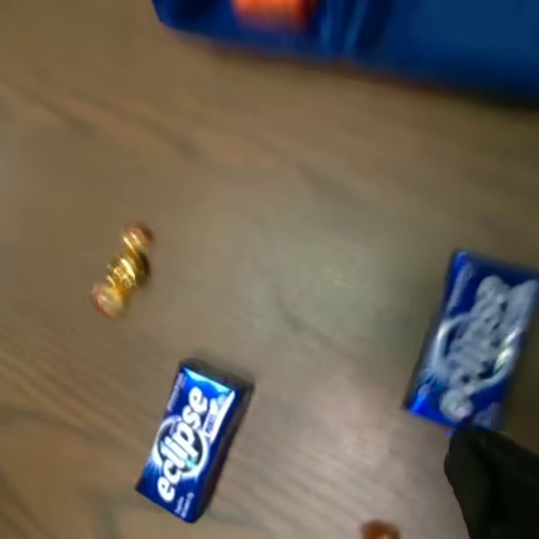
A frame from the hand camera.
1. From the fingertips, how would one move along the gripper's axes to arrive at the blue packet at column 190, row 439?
0.020 m to the left, 0.118 m down and 0.106 m forward in the hand's frame.
